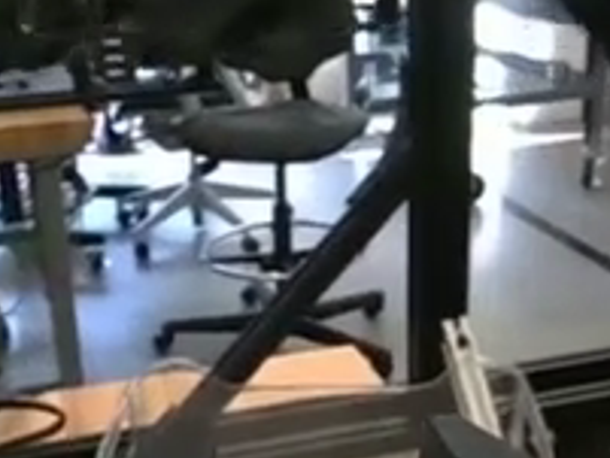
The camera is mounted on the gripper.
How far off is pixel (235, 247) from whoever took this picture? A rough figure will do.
312 cm
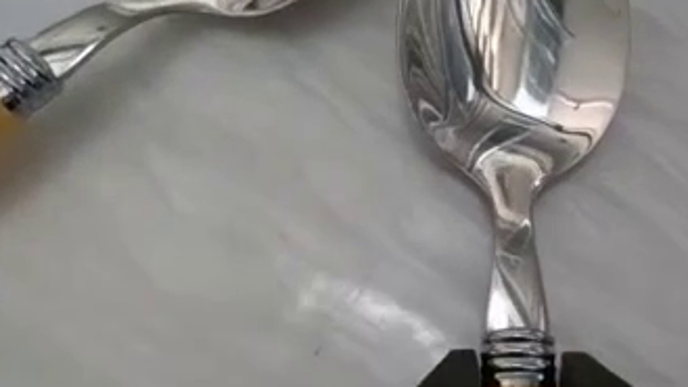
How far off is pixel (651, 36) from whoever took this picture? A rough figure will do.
12 cm
